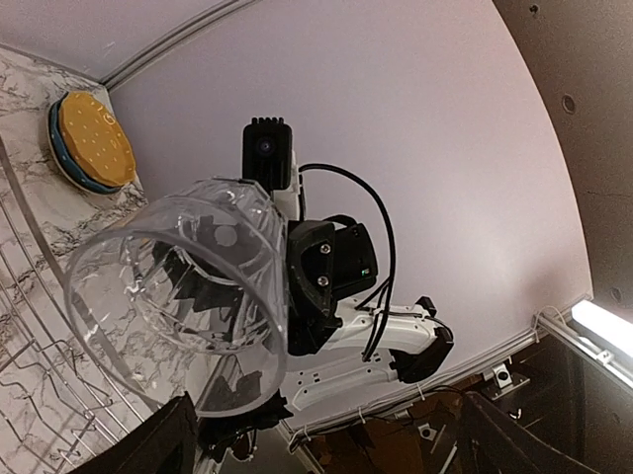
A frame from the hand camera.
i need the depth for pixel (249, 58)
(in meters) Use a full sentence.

Pixel (249, 58) lies at roughly 0.648 m from the camera.

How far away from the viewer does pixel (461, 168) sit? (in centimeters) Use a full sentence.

In this image, the depth of pixel (461, 168) is roughly 67.4 cm.

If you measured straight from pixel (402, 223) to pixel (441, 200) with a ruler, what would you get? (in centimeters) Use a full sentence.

In the real scene, pixel (402, 223) and pixel (441, 200) are separated by 10.2 cm, point to point.

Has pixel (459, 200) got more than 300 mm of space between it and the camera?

Yes

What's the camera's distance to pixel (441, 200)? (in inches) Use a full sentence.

Pixel (441, 200) sits 27.1 in from the camera.

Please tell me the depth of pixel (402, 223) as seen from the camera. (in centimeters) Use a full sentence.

In this image, the depth of pixel (402, 223) is roughly 69.9 cm.

